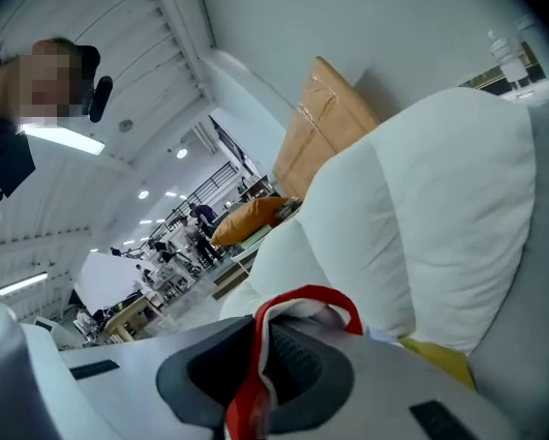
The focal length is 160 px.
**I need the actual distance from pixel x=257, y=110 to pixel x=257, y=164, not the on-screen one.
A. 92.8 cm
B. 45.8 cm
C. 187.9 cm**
C. 187.9 cm

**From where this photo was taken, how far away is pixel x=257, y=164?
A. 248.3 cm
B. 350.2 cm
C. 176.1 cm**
B. 350.2 cm

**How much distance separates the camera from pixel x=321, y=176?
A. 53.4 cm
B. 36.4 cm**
B. 36.4 cm

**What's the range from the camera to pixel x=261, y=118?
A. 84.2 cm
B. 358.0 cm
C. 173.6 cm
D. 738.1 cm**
C. 173.6 cm

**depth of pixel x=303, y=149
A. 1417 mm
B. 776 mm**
A. 1417 mm

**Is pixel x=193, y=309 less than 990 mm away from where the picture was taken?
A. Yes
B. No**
B. No

